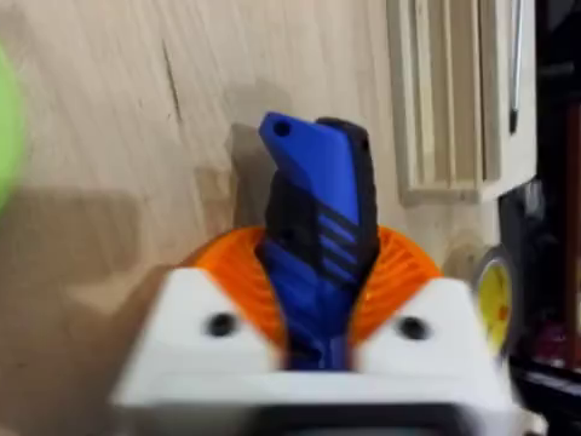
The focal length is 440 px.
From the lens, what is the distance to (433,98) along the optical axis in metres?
0.285

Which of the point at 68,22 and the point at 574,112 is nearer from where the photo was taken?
the point at 68,22

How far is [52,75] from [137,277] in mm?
74

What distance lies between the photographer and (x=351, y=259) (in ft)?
0.556

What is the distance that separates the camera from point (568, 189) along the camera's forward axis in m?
1.060

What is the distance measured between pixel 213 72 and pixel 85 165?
66 millimetres

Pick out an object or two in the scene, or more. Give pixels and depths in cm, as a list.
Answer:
- blue screwdriver (317, 230): 17.0 cm

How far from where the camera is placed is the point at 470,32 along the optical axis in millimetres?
261

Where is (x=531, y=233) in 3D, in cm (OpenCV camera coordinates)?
(149.5, 9.4, 269.7)

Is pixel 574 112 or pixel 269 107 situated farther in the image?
pixel 574 112

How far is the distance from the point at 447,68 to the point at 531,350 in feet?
10.815

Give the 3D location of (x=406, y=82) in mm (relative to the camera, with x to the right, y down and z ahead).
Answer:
(72, -84, 272)

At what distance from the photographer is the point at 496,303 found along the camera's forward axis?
0.379m

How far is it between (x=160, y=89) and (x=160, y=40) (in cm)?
1.8

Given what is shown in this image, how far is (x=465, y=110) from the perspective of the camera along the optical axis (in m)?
0.274

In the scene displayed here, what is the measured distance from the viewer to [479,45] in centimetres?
26.5

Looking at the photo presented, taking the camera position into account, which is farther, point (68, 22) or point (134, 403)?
point (68, 22)

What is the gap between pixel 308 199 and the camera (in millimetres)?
171
